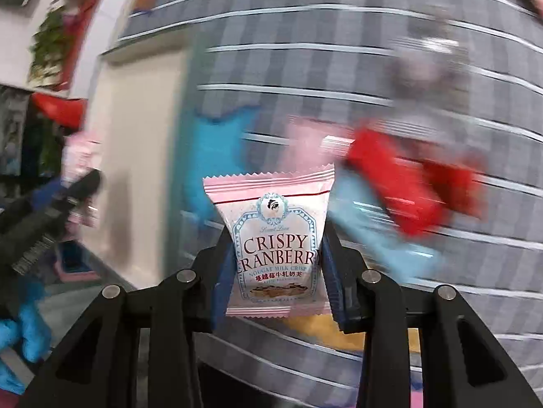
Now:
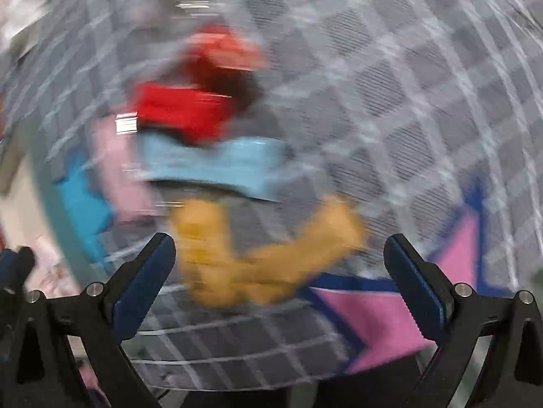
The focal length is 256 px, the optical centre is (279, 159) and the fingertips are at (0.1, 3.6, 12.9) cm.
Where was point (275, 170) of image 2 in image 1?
[420, 278]
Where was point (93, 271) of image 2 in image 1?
[182, 218]
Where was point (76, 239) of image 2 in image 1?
[188, 183]
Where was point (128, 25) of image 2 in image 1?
[386, 53]
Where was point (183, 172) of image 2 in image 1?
[356, 228]
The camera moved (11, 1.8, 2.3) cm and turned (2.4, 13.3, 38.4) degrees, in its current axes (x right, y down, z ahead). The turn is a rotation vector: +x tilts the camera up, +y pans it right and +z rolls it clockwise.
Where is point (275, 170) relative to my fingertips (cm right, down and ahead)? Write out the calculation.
In image 1: (420, 278)
Lens distortion: too large to triangulate
Depth by eye ≈ 16.6 cm
Right of the camera = (x - centre x) · depth / focal length = (275 - 279) · 16.6 / 256 = -0.3 cm
Down from the camera = (y - centre y) · depth / focal length = (170 - 159) · 16.6 / 256 = 0.7 cm
Offset = (right, down, depth) - fingertips = (-0.3, 0.7, 16.6) - (0.1, 3.6, 12.9) = (-0.4, -2.9, 3.7) cm
If I closed now, would that point be between the fingertips? no
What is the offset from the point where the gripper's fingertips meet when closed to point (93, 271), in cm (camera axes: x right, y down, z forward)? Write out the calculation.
In image 1: (182, 218)
Lens distortion: too large to triangulate
Depth by eye ≈ 19.9 cm
Right of the camera ≈ -20.0 cm
Down from the camera ≈ 12.0 cm
Offset = (right, down, depth) - fingertips = (-20.0, 12.0, 19.9) - (0.1, 3.6, 12.9) = (-20.1, 8.4, 7.0) cm
If I closed now, would that point be between the fingertips? no
